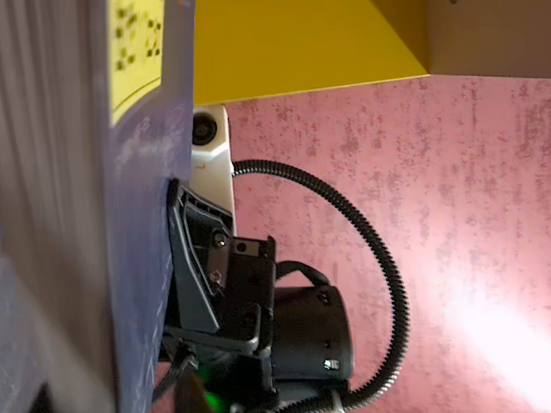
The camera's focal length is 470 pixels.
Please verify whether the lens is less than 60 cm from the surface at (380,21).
Yes.
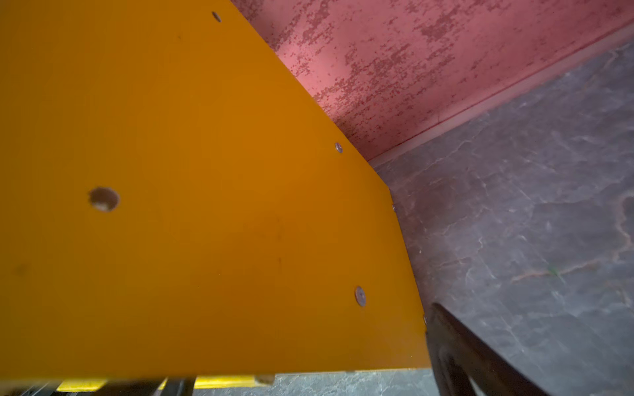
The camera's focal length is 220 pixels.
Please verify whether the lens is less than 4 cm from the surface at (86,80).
No.
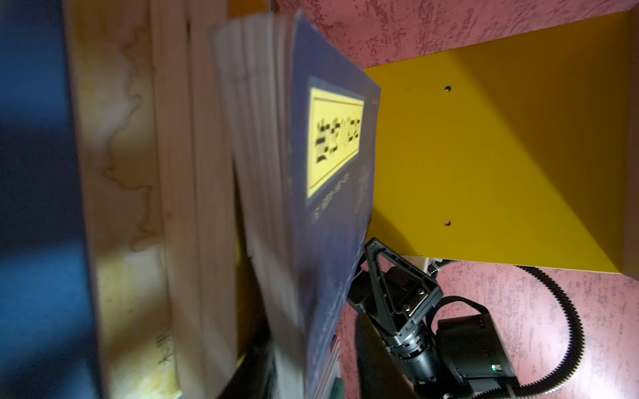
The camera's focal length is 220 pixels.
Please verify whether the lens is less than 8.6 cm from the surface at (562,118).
No.
